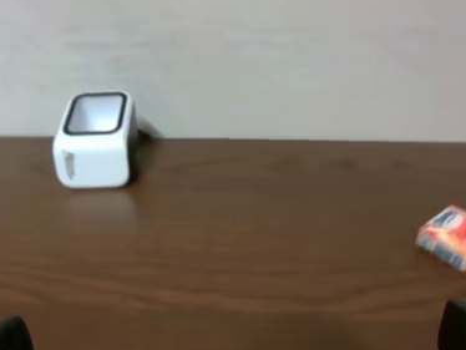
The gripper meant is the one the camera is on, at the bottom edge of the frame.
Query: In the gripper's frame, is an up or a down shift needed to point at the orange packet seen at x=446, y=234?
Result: Shift down.
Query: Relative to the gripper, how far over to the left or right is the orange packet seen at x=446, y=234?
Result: Just about 19.4 centimetres right.
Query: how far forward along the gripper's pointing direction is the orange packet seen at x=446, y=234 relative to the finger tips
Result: 24.0 centimetres in the pointing direction.
